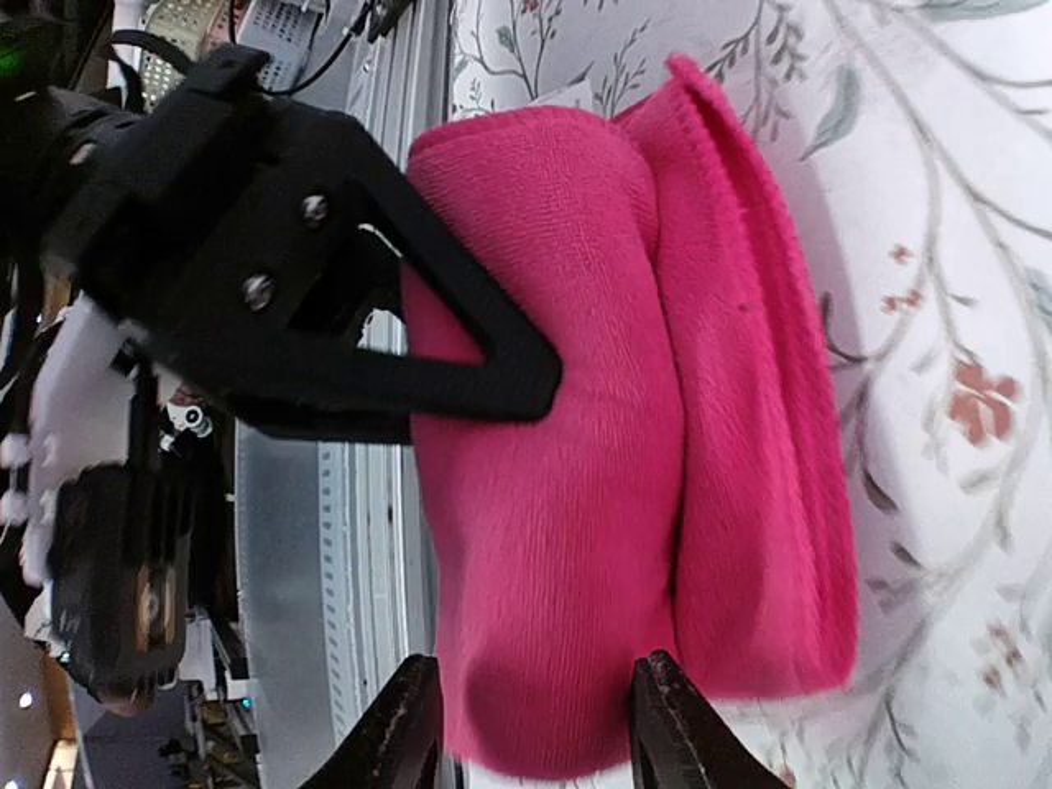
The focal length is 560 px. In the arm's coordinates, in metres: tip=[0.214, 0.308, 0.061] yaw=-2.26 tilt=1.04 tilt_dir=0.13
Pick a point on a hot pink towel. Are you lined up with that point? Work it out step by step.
Hot pink towel: pixel (681, 469)
Spot straight below the gripper: (536, 677)
Gap right in the image ≈ 0.009 m
Gap up in the image ≈ 0.038 m
Image right, in the arm's axes = (cos(yaw), sin(yaw)) = (cos(-2.26), sin(-2.26)) = (-0.636, -0.772)
Image up, in the arm's axes = (-sin(yaw), cos(yaw)) = (0.772, -0.636)
Move = gap right * image right + gap up * image up = 0.009 * (-0.636, -0.772) + 0.038 * (0.772, -0.636) = (0.024, -0.031) m
Goal = tip + move = (0.214, 0.308) + (0.024, -0.031) = (0.238, 0.277) m
Length of the move = sqrt(0.024^2 + (-0.031)^2) = 0.039 m
Lined up (within 0.02 m)? 0.039 >= 0.02, so no
